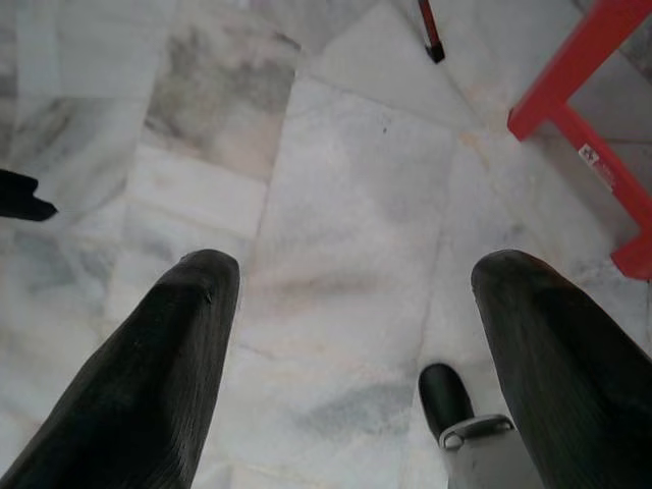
[request] Measure the spot at (221,118) to the spot at (510,201), straight line. Use cm. Format: JSON
[reply] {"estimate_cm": 56.5}
[request] How much more distant from the viewpoint is the spot at (221,118) than the spot at (524,114)? Use cm. Format: JSON
[reply] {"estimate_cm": 16.9}
[request] Check if the spot at (266,104) is closer to camera than the spot at (510,201). Format: JSON
[reply] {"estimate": false}
[request] Work out whether the spot at (349,91) or the spot at (316,451) is the more distant one. Format: JSON
[reply] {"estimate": "spot at (349,91)"}
